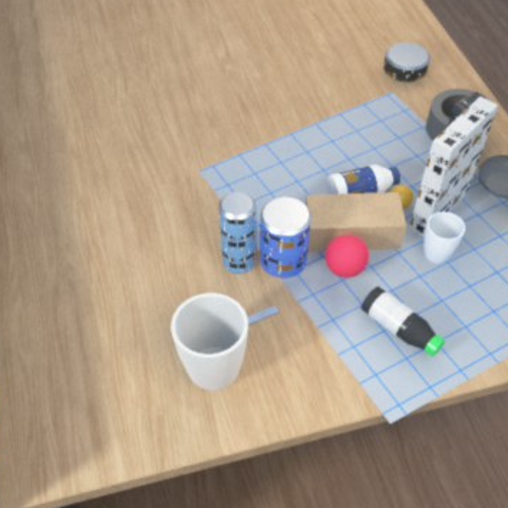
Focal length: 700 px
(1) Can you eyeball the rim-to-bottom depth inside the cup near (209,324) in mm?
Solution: 109
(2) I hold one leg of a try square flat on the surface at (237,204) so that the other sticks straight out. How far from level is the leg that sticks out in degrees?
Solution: 90
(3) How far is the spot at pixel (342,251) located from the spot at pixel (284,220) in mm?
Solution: 101
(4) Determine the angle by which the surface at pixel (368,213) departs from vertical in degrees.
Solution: 90
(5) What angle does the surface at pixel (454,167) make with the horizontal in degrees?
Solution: 89
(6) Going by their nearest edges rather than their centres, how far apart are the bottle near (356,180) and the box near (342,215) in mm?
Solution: 9
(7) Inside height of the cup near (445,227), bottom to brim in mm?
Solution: 63
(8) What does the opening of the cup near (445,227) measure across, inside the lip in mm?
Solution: 51
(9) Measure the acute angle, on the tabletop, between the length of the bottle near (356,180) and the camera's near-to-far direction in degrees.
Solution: 72
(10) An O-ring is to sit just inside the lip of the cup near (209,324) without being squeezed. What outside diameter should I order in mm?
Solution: 91
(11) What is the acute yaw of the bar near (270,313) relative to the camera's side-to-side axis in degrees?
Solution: 27
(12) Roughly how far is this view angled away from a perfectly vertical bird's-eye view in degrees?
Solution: 39
